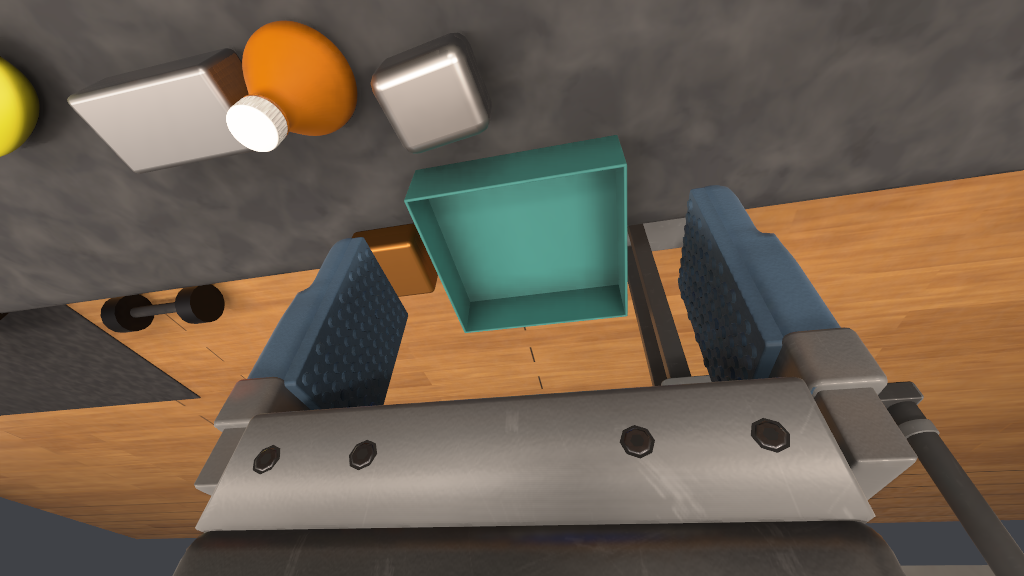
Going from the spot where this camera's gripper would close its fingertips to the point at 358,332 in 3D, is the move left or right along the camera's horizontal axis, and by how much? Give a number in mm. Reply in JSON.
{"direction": "left", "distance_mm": 48}

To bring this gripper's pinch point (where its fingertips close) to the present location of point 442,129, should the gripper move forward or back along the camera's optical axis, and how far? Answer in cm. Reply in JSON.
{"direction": "forward", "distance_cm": 20.0}

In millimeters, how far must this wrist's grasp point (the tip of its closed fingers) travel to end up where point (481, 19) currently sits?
275

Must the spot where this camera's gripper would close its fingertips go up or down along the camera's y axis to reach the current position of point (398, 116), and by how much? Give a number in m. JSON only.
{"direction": "up", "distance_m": 0.127}

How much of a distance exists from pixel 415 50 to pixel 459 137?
0.070 meters

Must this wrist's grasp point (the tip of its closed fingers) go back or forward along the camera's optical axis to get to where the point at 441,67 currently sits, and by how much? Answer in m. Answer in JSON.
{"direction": "forward", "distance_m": 0.166}

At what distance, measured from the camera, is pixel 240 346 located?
80.16 inches

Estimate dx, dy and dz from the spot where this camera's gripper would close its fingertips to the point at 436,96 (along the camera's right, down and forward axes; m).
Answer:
(-0.062, -0.137, 0.181)

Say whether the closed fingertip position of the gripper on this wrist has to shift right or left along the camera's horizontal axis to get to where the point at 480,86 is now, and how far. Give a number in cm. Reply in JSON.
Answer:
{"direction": "left", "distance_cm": 3.0}

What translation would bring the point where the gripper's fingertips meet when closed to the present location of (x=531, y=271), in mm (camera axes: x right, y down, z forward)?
(19, -12, 373)

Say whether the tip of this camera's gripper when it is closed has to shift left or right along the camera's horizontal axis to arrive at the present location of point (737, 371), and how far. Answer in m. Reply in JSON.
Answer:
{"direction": "right", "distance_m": 0.045}

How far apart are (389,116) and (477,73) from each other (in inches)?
3.05

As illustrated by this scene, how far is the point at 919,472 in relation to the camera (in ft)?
9.514

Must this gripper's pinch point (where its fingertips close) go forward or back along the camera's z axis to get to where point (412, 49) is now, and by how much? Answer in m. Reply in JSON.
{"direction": "forward", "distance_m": 0.188}

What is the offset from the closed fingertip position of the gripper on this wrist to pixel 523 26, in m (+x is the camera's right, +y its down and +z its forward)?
(0.004, -0.196, 0.190)

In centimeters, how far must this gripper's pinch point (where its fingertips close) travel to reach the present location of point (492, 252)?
35.5

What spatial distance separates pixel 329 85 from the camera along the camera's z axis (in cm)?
32.4

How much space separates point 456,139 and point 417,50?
0.226 ft

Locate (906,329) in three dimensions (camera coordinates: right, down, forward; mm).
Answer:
(1727, 182, 1792)

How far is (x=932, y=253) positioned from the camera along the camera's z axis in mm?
1486
